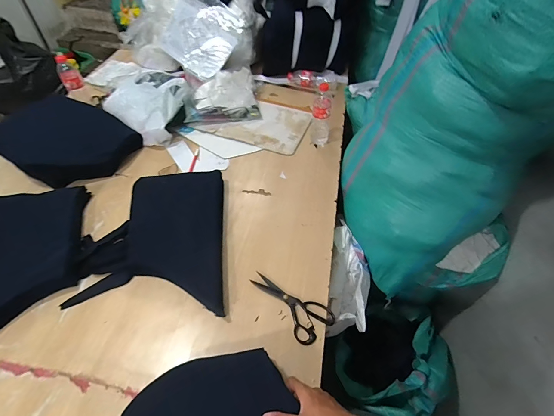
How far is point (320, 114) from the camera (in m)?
0.99
